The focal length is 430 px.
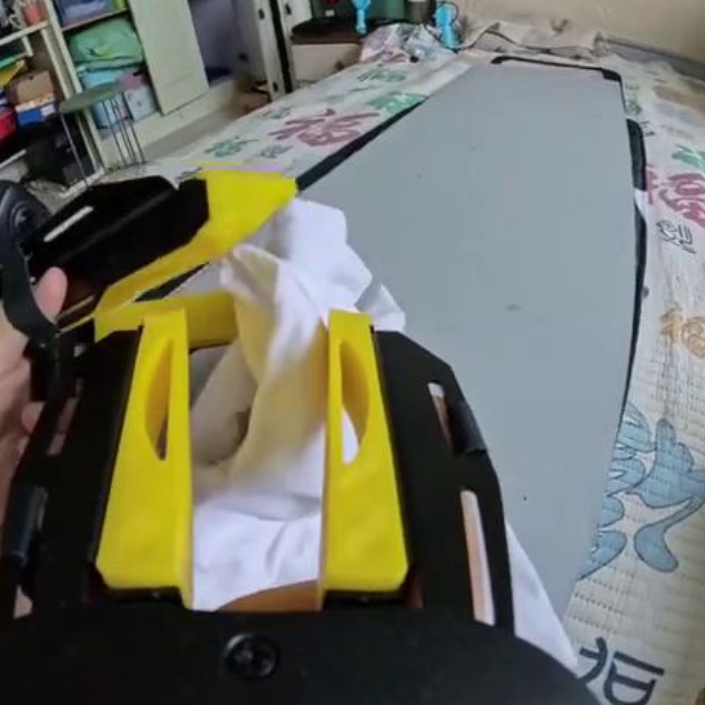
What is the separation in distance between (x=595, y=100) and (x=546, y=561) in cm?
134.3

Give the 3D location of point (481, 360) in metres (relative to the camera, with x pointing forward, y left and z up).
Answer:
(0.470, -0.141, -0.009)

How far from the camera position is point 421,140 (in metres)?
0.891

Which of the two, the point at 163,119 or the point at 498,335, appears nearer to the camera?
the point at 498,335

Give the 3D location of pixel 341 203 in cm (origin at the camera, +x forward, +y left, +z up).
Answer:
(71.1, 1.3, 25.0)

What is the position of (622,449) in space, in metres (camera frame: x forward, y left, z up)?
(0.399, -0.276, -0.098)

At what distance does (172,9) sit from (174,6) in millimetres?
29

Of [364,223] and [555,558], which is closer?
[555,558]

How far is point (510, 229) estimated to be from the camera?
0.629m

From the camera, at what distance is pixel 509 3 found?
6.131 feet

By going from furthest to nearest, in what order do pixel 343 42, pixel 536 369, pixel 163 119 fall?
pixel 163 119 > pixel 343 42 > pixel 536 369

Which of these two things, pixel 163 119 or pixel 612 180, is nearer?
pixel 612 180

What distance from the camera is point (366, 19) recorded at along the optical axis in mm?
2081

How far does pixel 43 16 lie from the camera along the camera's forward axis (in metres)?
1.694

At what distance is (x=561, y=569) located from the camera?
0.329 m

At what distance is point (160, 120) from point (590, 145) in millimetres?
2972

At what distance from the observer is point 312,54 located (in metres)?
2.131

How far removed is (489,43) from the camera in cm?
170.8

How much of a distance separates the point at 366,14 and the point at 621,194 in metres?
2.158

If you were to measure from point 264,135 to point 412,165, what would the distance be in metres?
0.485

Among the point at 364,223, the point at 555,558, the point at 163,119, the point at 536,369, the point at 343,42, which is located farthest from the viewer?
the point at 163,119

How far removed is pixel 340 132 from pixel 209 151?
1.139 ft

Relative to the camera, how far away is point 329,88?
1377mm
